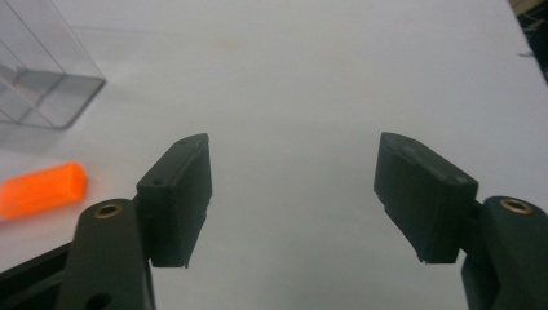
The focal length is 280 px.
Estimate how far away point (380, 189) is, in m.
0.098
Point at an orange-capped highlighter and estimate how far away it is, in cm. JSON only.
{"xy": [36, 191], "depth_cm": 15.6}
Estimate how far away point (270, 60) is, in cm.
23.4
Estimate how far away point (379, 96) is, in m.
0.201
